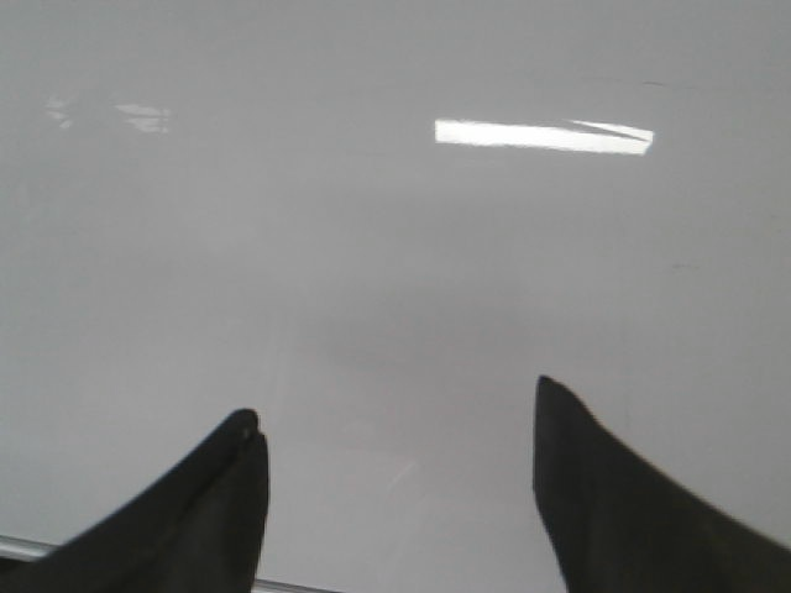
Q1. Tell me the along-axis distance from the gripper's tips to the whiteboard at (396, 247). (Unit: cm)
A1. 25.8 cm

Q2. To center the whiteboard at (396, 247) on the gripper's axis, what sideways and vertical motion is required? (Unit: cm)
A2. left: 0.2 cm / down: 4.0 cm

